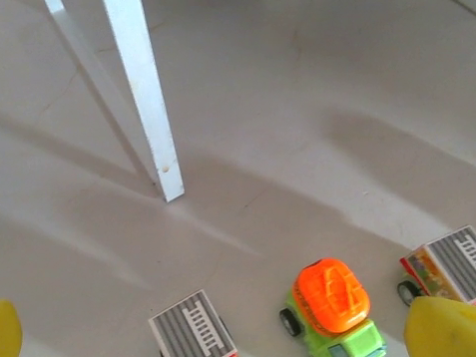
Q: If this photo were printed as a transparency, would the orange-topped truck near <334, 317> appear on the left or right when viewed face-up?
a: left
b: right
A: b
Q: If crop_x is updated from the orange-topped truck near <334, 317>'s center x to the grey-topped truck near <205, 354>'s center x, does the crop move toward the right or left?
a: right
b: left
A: b
